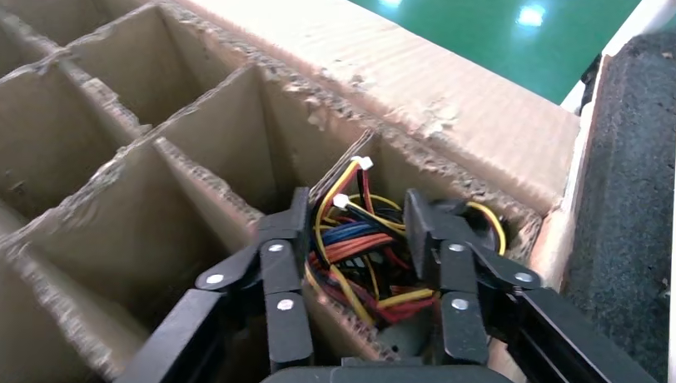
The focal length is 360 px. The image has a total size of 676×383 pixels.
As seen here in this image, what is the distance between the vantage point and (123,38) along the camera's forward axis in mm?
248

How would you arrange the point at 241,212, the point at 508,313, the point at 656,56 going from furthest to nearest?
the point at 656,56, the point at 241,212, the point at 508,313

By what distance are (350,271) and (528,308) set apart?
0.099 m

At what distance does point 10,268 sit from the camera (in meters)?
0.160

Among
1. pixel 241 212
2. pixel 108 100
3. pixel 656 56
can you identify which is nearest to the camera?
pixel 241 212

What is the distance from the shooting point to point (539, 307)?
8.9 cm

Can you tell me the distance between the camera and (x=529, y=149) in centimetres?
18.8

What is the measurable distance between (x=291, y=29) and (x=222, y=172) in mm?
108

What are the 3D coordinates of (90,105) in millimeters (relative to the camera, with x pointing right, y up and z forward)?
(-161, 56, 233)

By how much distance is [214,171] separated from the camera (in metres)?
0.252

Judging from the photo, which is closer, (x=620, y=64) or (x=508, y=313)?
(x=508, y=313)

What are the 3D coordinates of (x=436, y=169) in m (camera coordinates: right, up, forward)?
(0.050, 0.011, 0.185)

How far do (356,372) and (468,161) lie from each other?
0.455 ft

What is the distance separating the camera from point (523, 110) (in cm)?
21.1

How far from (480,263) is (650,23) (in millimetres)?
345

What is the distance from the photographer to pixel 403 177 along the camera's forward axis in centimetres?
20.3

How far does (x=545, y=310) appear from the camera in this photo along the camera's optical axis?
88 millimetres

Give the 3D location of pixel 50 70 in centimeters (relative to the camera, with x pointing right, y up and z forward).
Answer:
(-17.6, 7.4, 22.0)

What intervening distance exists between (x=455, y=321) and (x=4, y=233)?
0.653 ft

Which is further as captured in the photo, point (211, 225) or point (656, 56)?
point (656, 56)

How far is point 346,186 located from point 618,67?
11.76 inches

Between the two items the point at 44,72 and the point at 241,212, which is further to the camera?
the point at 44,72

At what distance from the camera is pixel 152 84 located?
283mm
